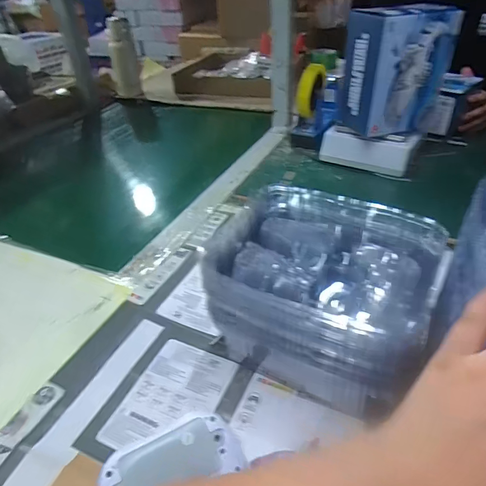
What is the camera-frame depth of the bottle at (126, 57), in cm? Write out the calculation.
Edge pixels: (117, 16), (130, 98)
True size parallel to the image plane ≈ 25.7 cm
Apparent size = √((130 − 117)² + (98 − 16)²) = 83 px
Focal length ≈ 390 px
Depth = focal length × true size ÷ apparent size = 390 × 25.7 ÷ 83 = 120.8 cm
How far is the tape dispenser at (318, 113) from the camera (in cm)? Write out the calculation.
Edge pixels: (317, 63), (303, 148)
True size parallel to the image plane ≈ 20.7 cm
Apparent size = √((317 − 303)² + (148 − 63)²) = 86 px
Depth = focal length × true size ÷ apparent size = 390 × 20.7 ÷ 86 = 93.9 cm
